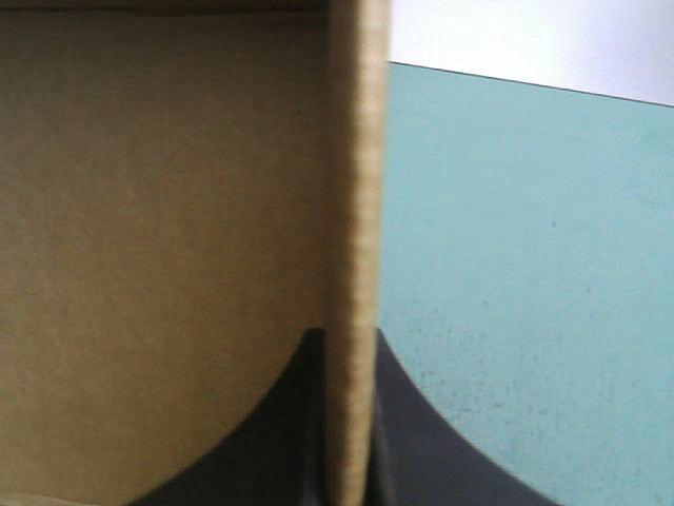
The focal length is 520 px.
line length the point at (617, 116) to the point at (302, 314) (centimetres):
40
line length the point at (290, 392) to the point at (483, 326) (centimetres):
30
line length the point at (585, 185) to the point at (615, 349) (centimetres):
13
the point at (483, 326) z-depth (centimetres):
37
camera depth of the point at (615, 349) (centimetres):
36
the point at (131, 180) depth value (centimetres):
18
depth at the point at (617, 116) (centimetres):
45
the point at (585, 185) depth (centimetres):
42
